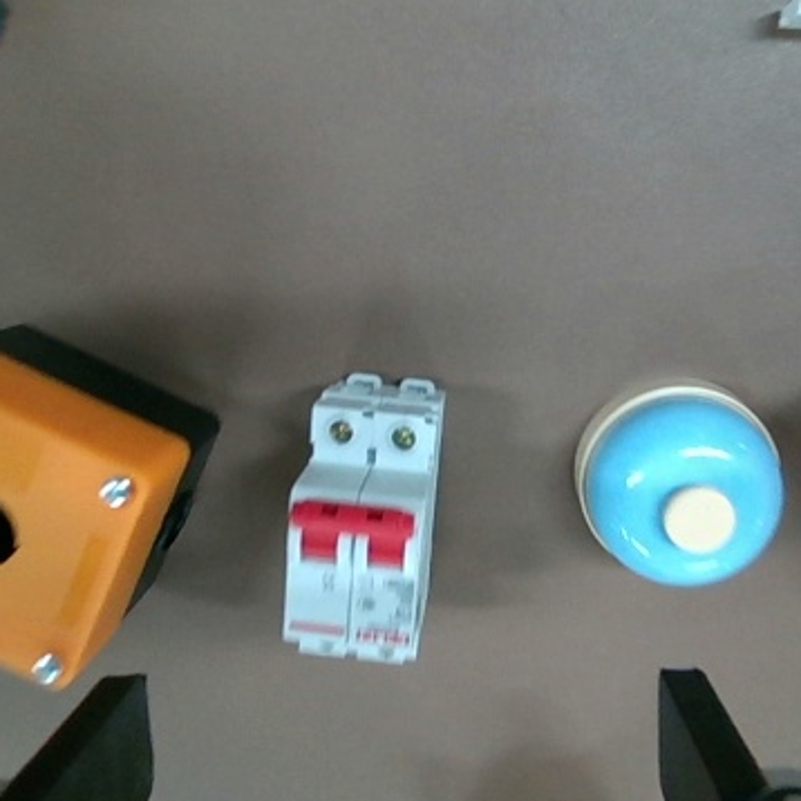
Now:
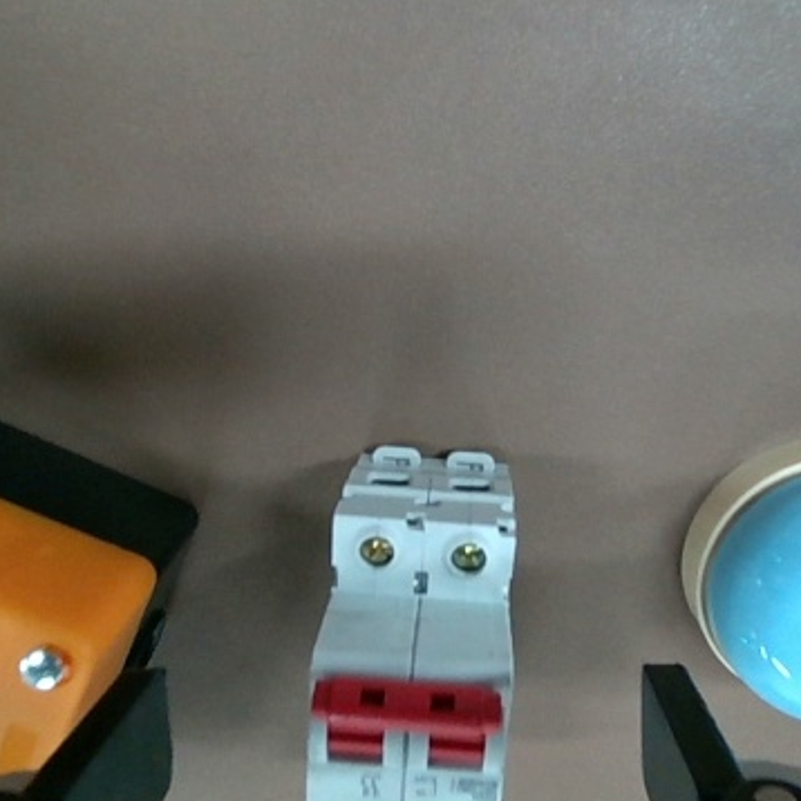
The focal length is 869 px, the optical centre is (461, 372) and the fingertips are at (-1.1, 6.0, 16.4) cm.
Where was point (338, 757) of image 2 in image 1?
[307, 559]
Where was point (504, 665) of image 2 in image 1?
[420, 501]
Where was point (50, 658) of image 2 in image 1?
[120, 487]
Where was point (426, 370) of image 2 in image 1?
[388, 321]
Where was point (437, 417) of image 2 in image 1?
[395, 355]
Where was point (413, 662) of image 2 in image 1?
[359, 495]
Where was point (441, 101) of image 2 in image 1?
[402, 127]
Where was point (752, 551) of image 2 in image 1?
[613, 451]
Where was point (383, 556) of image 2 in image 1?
[346, 435]
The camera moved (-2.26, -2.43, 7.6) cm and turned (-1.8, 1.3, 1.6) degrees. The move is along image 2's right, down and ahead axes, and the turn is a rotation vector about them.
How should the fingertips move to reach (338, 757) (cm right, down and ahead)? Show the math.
In image 1: (307, 559)
Lens distortion: small
Without the rotation = (307, 559) rotated by (1.8, -1.3, -1.6) degrees = (293, 536)
Disparity in y = 536 − 757 = -221 px
Pixels from centre = 536 − 372 = 164 px
Depth = (focal length × move down − pixels from centre × move ahead) / disparity = (869 × (-2.43) − 164 × 7.6) / (-221) = (-2111.67 − 1246.4) / (-221) = -3358.07 / (-221) = 15.2 cm
Right of the camera = (x − centre x) × depth / focal length = (338 − 461) × 15.2 / 869 = -2.2 cm
Down from the camera = (y − centre y) × depth / focal length = (757 − 372) × 15.2 / 869 = 6.7 cm
Offset = (right, down, depth) − fingertips = (-2.2, 6.7, 15.2) − (-1.1, 6.0, 16.4) = (-1.1, 0.7, -1.2) cm
Would closing now pinch that exact spot? yes
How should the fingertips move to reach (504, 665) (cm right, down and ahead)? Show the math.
In image 1: (420, 501)
Lens distortion: small
Without the rotation = (420, 501) rotated by (1.8, -1.3, -1.6) degrees = (404, 475)
Disparity in y = 475 − 665 = -190 px
Pixels from centre = 475 − 372 = 103 px
Depth = (focal length × move down − pixels from centre × move ahead) / disparity = (869 × (-2.43) − 103 × 7.6) / (-190) = (-2111.67 − 782.8) / (-190) = -2894.47 / (-190) = 15.2 cm
Right of the camera = (x − centre x) × depth / focal length = (504 − 461) × 15.2 / 869 = 0.8 cm
Down from the camera = (y − centre y) × depth / focal length = (665 − 372) × 15.2 / 869 = 5.1 cm
Offset = (right, down, depth) − fingertips = (0.8, 5.1, 15.2) − (-1.1, 6.0, 16.4) = (1.9, -0.9, -1.2) cm
Would closing now pinch that exact spot? yes
